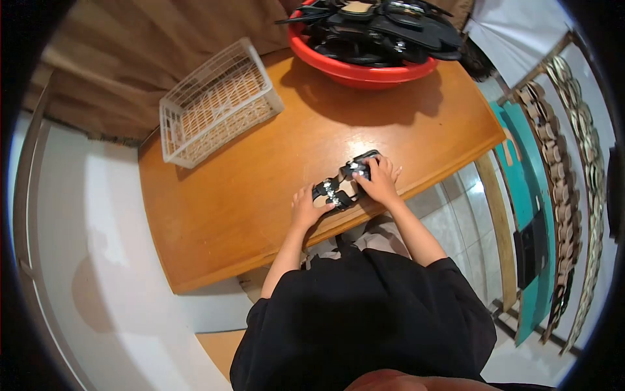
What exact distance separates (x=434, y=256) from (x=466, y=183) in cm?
119.8

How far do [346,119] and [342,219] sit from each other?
0.304 metres

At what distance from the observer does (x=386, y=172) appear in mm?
484

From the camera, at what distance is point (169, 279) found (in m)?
0.637

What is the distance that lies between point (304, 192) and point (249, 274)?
0.981m

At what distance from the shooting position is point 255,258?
1.967ft

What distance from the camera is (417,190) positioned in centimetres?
53.5

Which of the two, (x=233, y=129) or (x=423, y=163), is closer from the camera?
(x=423, y=163)

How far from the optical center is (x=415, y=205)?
132.1 centimetres

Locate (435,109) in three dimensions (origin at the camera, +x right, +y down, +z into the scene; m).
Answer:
(0.392, -0.276, 0.538)

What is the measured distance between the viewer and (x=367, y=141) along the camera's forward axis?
1.889ft

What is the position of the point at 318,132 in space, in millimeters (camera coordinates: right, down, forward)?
(2, -187, 601)

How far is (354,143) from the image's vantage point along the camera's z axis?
0.583m

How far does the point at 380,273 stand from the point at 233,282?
1198 millimetres

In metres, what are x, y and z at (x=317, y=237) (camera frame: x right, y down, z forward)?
(-0.001, 0.128, 0.578)

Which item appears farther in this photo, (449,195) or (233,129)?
(449,195)

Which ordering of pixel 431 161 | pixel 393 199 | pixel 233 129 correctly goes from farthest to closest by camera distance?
1. pixel 233 129
2. pixel 431 161
3. pixel 393 199

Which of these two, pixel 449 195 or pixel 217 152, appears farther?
pixel 449 195

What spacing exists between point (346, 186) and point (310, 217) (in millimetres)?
131

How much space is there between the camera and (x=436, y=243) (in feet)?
1.212

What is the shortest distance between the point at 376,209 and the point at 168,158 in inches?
26.85

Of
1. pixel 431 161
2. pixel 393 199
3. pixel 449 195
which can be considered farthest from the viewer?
pixel 449 195

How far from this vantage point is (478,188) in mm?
1122
